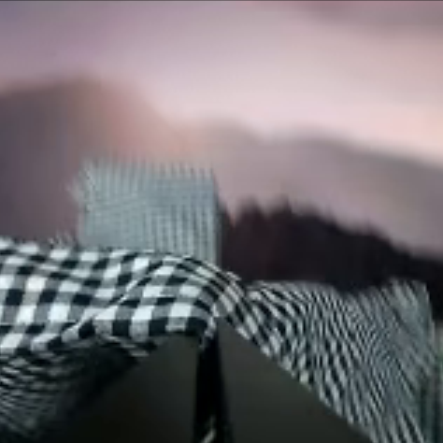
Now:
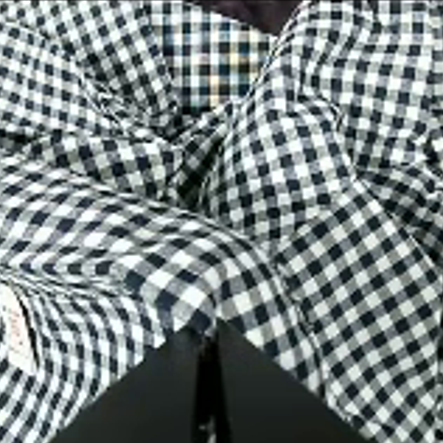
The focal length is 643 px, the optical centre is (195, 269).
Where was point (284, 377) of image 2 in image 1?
on the gripper
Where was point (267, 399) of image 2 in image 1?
on the gripper
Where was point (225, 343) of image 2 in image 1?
on the gripper
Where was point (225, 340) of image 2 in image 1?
on the gripper
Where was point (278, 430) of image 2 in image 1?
on the gripper
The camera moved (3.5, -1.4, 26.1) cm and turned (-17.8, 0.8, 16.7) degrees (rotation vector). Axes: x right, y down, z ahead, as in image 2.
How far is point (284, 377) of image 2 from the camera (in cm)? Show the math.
In image 1: it moves with the camera, so can't triangulate
Estimated depth ≈ 11.5 cm
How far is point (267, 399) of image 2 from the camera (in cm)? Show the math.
In image 1: it moves with the camera, so can't triangulate
Estimated depth ≈ 10.5 cm
